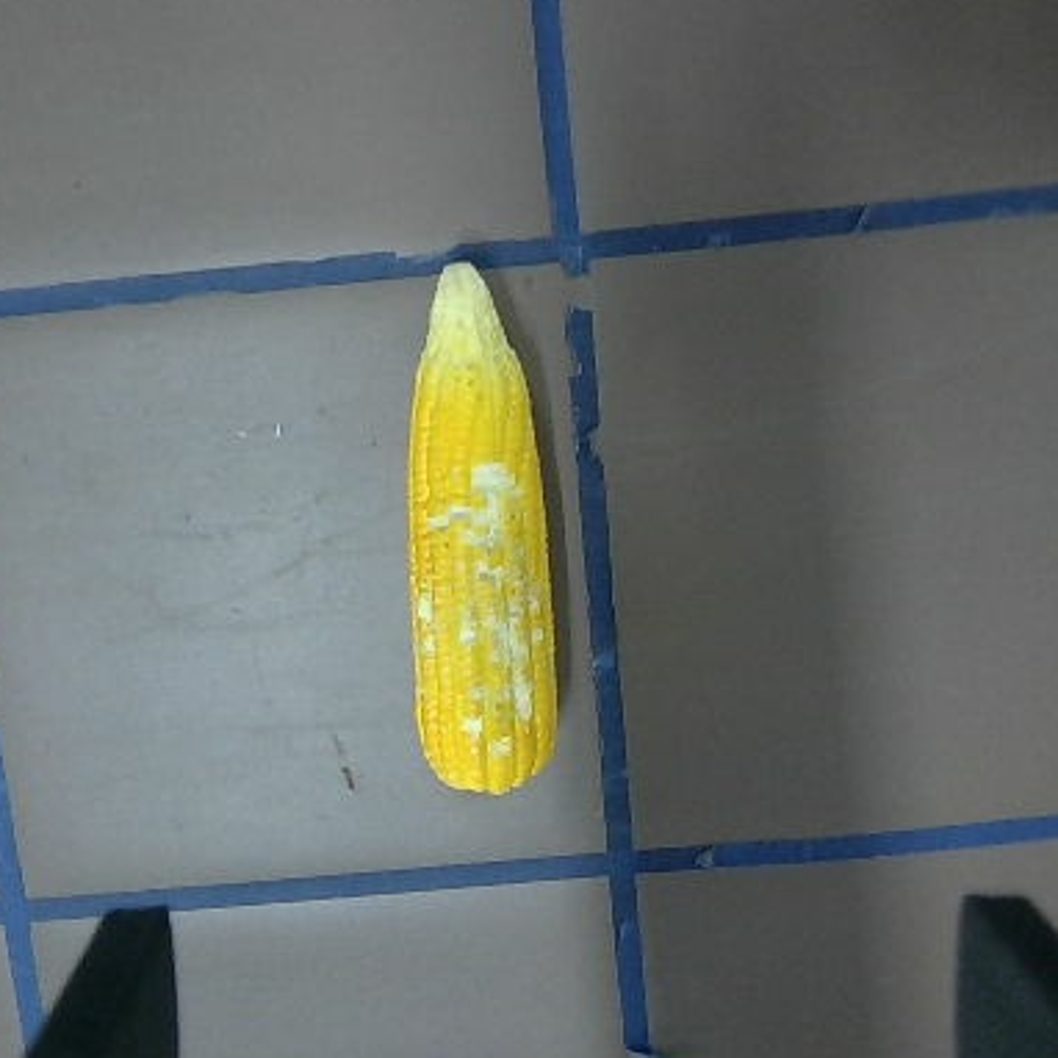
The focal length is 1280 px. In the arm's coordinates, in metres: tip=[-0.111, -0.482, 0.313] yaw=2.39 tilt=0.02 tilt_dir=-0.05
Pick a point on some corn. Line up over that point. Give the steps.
Corn: pixel (483, 591)
Where the gripper would land: (513, 545)
Offset right in the image ~ -0.010 m
Offset up in the image ~ -0.015 m
Image right, in the arm's axes = (cos(yaw), sin(yaw)) = (cos(2.39), sin(2.39)) = (-0.731, 0.683)
Image up, in the arm's axes = (-sin(yaw), cos(yaw)) = (-0.683, -0.731)
Move = offset right * image right + offset up * image up = -0.010 * (-0.731, 0.683) + (-0.015) * (-0.683, -0.731) = (0.018, 0.004) m
Goal = tip + move = (-0.111, -0.482) + (0.018, 0.004) = (-0.093, -0.478) m
Distance to move = sqrt(0.018**2 + 0.004**2) = 0.018 m
Lined up already (within 0.02 m)? 0.018 < 0.02, so yes
